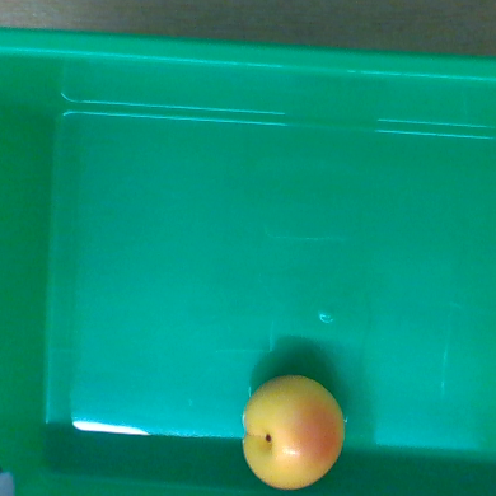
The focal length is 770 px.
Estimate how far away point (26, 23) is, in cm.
47.3
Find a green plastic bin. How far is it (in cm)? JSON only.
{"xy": [149, 225], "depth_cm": 47.5}
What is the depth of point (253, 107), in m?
0.45
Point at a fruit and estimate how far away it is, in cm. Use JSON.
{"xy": [294, 419], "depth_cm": 43.5}
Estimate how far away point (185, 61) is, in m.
0.34
